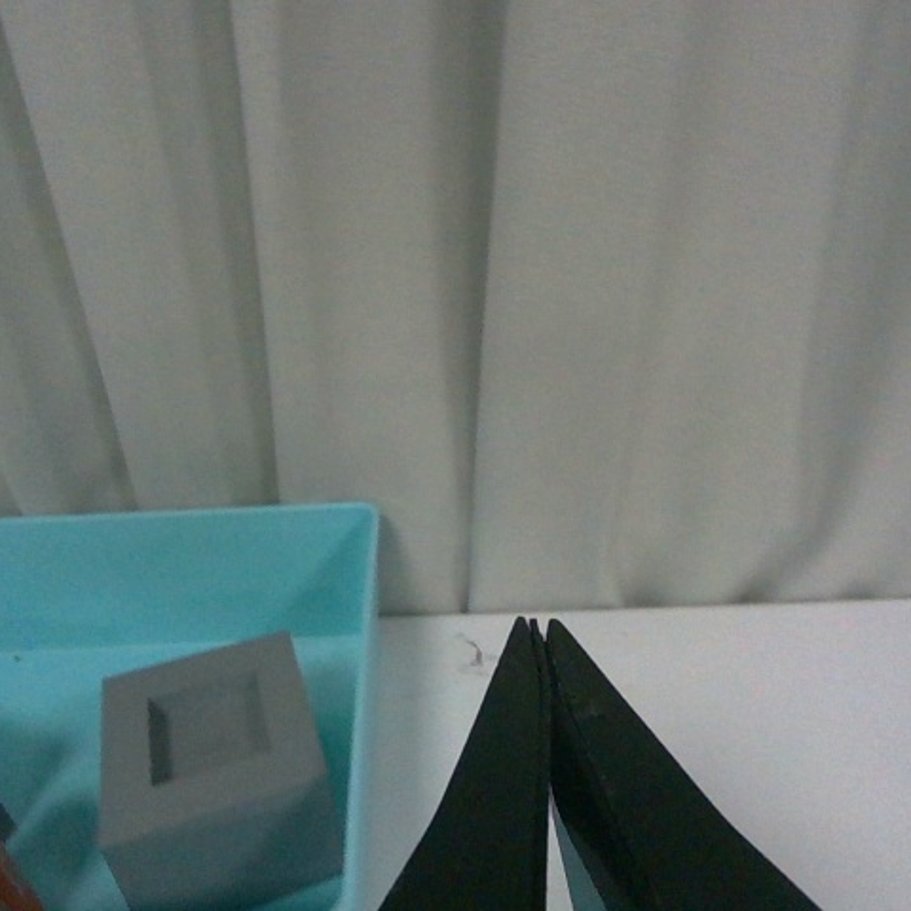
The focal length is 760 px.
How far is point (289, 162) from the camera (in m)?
0.33
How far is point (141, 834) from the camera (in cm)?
28.9
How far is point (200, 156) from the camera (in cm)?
33.0
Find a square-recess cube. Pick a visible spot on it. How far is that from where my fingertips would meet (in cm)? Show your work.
Where the fingertips would meet: at (507, 634), depth ~ 10.0 cm
Square-recess cube: at (221, 817), depth ~ 29.9 cm
Forward = object depth - fingertip depth = 29.9 - 10.0 = 19.9 cm
Right of the fingertips ~ -9.8 cm
Down from the fingertips ~ 11.8 cm
Distance = sqrt(forward**2 + right**2 + down**2) = sqrt(19.9**2 + (-9.8)**2 + 11.8**2) = 25.1 cm
